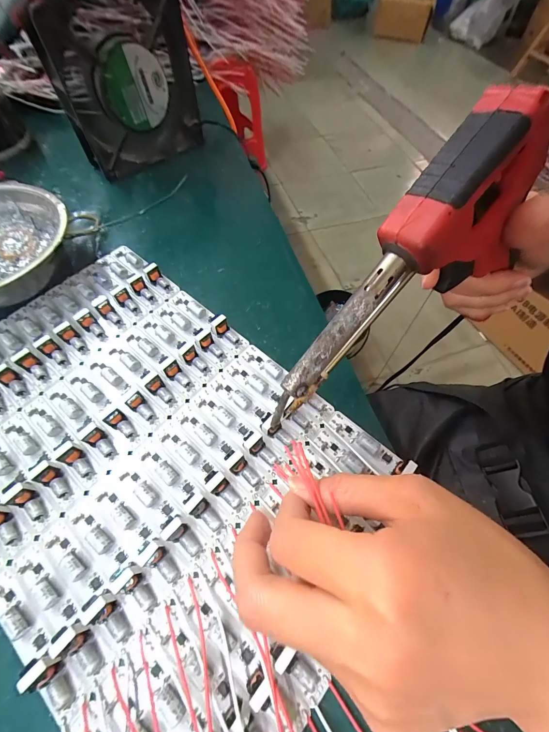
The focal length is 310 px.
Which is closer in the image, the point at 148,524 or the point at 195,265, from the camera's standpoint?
the point at 148,524

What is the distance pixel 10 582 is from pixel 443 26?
2.892m

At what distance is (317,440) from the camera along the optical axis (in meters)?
0.190

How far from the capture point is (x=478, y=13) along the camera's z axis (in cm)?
163.3

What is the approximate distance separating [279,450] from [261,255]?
0.172 m

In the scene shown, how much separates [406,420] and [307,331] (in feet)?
0.588

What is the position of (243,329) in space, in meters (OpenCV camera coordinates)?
(-0.024, -0.027, 0.233)

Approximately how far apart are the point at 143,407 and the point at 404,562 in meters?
0.161

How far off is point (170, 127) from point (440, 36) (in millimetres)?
2441

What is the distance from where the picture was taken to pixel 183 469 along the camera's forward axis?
0.181m

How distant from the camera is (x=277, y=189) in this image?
5.133 ft

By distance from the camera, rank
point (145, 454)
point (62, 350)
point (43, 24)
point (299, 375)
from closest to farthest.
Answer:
point (299, 375) < point (145, 454) < point (62, 350) < point (43, 24)

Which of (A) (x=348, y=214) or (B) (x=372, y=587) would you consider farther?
(A) (x=348, y=214)

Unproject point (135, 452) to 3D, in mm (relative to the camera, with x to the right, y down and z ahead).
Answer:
(-84, 52, 185)

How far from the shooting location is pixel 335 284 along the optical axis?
119.6 cm

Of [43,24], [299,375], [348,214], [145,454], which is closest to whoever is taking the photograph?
[299,375]

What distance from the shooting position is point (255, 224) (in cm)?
30.5

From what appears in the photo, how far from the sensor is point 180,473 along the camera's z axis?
0.587ft

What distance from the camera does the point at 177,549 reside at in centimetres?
15.8

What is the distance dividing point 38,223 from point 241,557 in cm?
31.2

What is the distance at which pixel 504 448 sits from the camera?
27.4cm

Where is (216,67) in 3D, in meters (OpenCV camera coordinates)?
(-0.083, -0.428, 0.457)

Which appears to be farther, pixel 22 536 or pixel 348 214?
pixel 348 214
